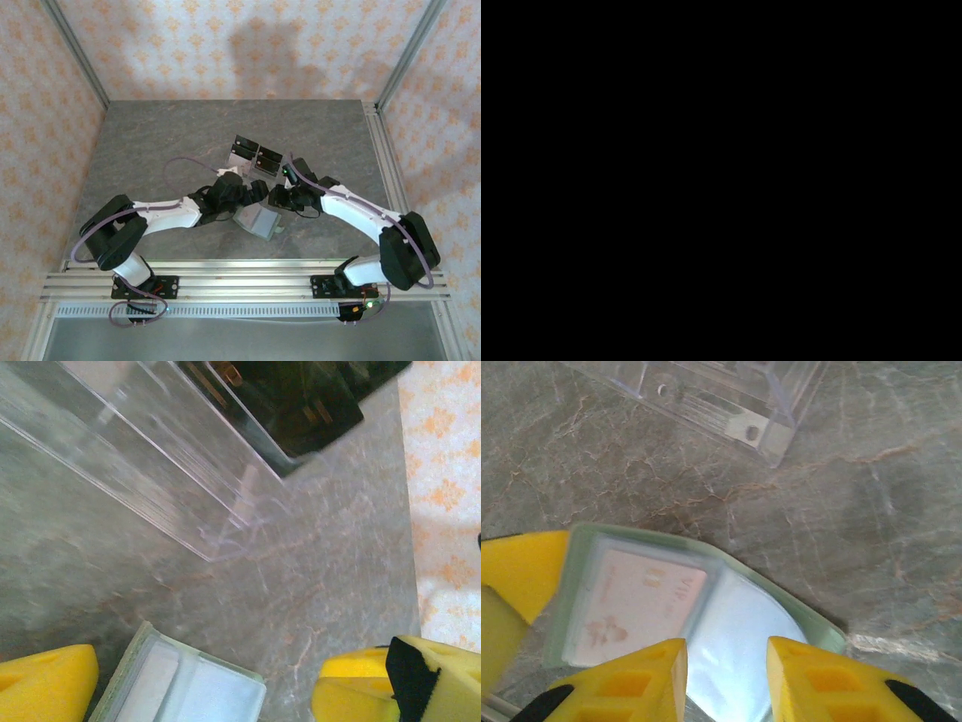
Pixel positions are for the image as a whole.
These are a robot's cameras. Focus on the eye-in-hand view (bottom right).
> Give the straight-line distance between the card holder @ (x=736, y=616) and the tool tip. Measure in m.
About 0.074 metres.
